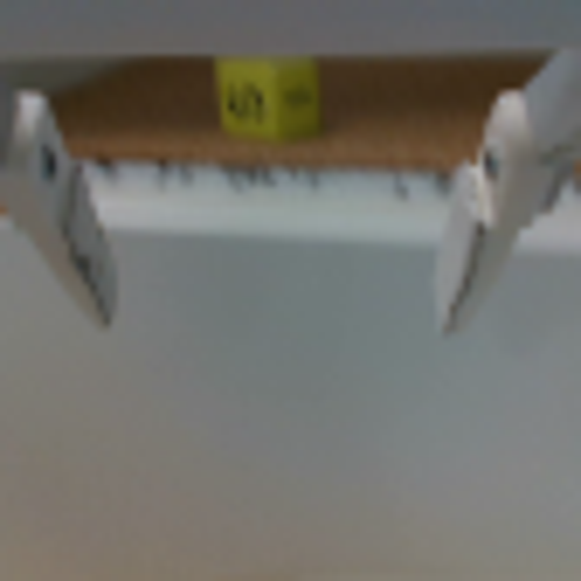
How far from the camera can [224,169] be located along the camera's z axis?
333 millimetres

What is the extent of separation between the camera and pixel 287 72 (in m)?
0.344

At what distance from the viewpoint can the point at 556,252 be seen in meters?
0.275

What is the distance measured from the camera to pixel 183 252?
300 mm

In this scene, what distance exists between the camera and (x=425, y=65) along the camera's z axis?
545mm

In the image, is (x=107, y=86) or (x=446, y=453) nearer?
(x=446, y=453)

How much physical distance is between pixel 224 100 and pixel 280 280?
0.374 ft

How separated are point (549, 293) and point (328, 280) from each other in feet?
0.281

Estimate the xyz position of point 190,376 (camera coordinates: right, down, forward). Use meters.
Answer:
(-0.048, 0.038, 0.322)

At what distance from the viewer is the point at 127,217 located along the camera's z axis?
309 millimetres

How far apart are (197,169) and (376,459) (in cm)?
15.6

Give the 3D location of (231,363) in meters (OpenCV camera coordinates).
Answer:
(-0.029, 0.031, 0.316)

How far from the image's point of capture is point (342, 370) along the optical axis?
0.311 m

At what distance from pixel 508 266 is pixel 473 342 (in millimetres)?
36

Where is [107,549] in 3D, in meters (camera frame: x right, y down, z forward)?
(-0.098, 0.133, 0.376)

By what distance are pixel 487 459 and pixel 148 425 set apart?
15.3cm

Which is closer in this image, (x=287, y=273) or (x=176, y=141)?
(x=287, y=273)

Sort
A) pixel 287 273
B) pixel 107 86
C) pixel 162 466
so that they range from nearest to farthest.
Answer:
pixel 287 273 → pixel 162 466 → pixel 107 86

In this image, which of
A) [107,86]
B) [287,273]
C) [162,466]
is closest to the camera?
[287,273]

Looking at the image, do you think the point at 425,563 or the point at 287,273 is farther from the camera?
the point at 425,563

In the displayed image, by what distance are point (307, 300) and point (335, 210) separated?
4.1 centimetres

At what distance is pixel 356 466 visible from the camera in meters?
0.333

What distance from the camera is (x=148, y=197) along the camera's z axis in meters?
0.328
